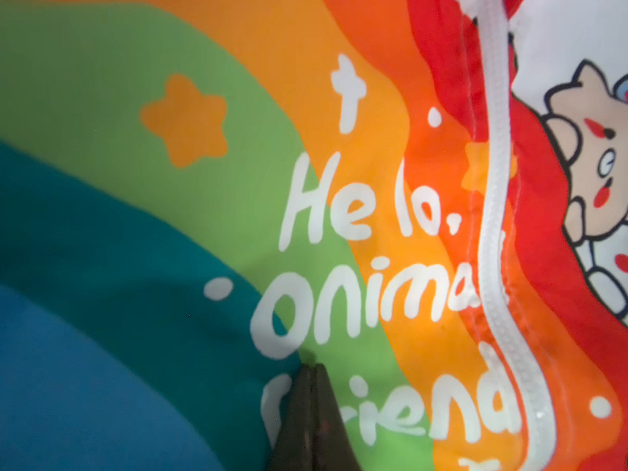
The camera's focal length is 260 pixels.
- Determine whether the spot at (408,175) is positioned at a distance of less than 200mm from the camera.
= Yes
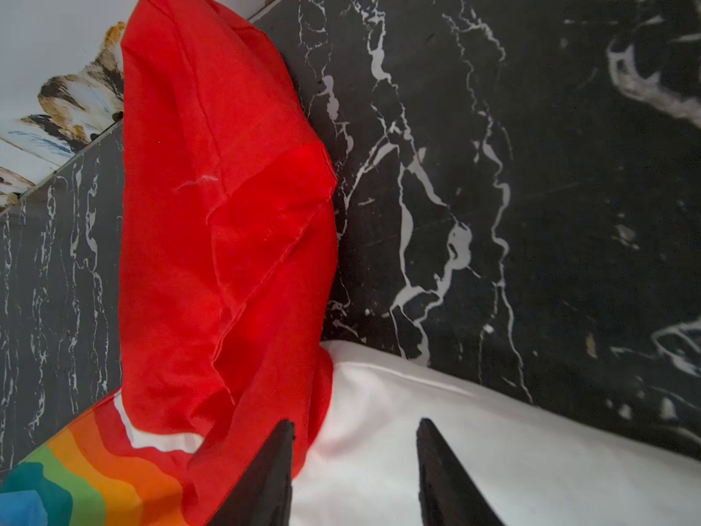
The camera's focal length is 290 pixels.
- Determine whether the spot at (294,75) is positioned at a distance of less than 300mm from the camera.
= Yes
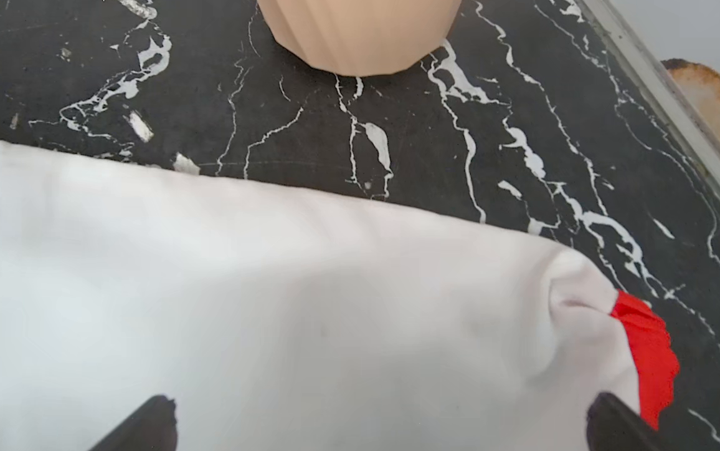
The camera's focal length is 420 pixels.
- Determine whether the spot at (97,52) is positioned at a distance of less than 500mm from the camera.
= Yes
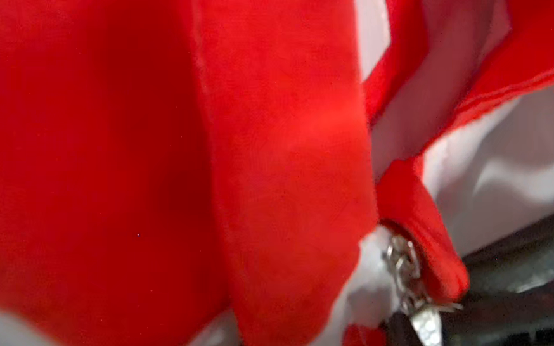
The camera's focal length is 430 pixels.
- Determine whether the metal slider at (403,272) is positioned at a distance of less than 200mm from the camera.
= Yes
